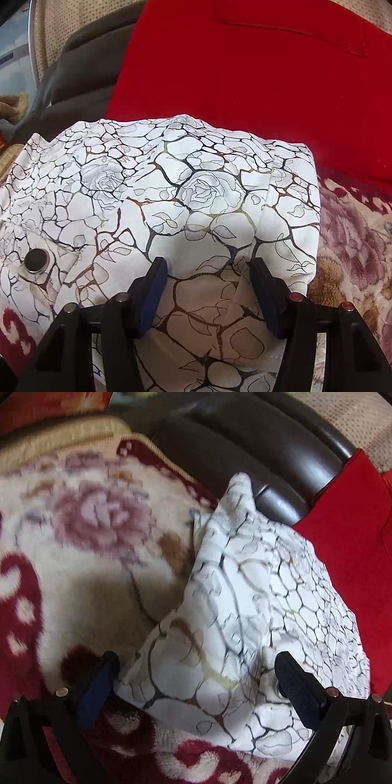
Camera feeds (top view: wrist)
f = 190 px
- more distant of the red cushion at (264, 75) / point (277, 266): red cushion at (264, 75)
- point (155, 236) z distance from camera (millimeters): 147
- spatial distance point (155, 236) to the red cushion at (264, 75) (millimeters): 379
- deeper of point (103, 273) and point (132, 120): point (132, 120)
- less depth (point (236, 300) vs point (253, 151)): point (236, 300)
